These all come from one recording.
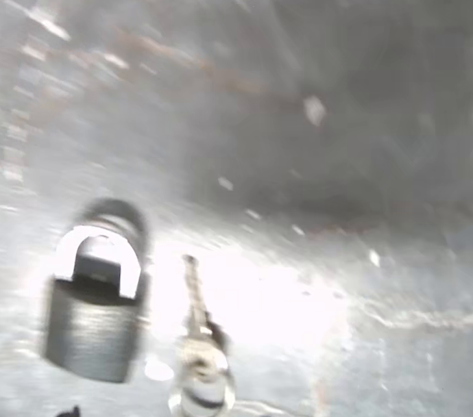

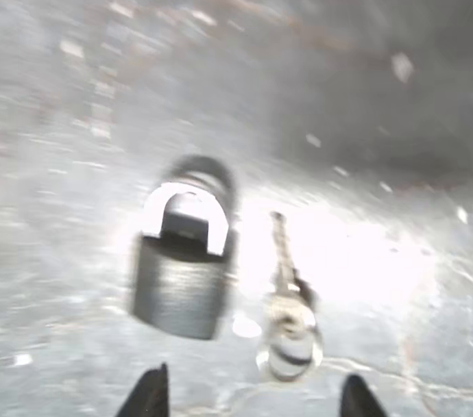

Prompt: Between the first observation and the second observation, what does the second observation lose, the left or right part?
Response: right

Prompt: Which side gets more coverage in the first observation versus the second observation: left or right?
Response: right

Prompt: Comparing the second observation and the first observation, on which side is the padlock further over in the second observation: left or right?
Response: right

